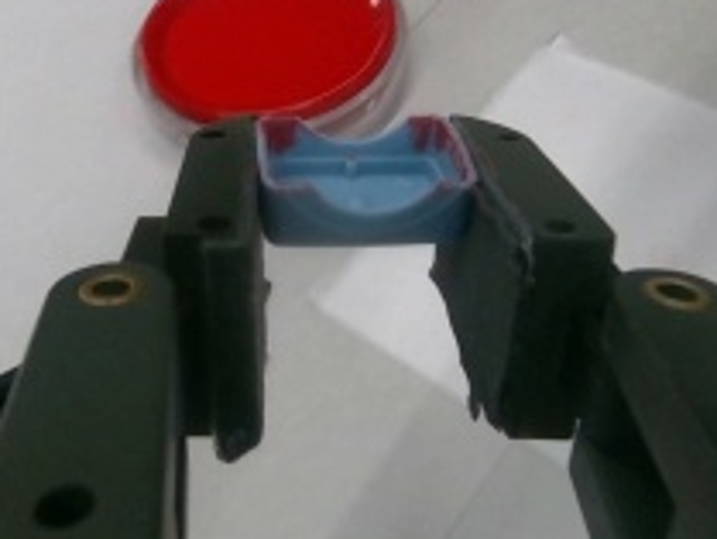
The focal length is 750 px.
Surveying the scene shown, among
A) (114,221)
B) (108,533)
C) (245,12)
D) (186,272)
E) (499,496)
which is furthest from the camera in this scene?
(245,12)

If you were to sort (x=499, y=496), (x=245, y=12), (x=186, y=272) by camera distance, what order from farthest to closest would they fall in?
(x=245, y=12), (x=499, y=496), (x=186, y=272)

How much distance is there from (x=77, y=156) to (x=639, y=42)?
0.166m

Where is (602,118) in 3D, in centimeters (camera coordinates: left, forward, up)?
(-6.5, 20.4, 4.1)

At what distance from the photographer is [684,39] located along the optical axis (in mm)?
218

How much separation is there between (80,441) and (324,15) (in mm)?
182

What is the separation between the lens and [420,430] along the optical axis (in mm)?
160

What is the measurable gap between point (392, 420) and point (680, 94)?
121mm

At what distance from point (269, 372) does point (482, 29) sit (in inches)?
4.93

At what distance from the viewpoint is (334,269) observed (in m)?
0.183

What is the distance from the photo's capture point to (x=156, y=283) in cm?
7.6

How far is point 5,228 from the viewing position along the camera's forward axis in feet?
0.643

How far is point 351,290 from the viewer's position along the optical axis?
0.590 feet

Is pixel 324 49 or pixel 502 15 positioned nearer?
pixel 324 49

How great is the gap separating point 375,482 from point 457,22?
0.142m

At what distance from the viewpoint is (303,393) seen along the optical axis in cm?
16.7

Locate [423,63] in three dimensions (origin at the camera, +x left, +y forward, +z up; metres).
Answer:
(-0.019, 0.219, 0.061)

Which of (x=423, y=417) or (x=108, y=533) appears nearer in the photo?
(x=108, y=533)

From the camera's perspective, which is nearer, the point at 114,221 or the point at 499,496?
the point at 499,496

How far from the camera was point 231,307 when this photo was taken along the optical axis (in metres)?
0.080

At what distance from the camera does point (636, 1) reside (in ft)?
0.745

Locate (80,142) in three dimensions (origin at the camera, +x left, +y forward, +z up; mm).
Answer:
(82, 211, 37)

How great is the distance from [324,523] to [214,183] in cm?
8.8
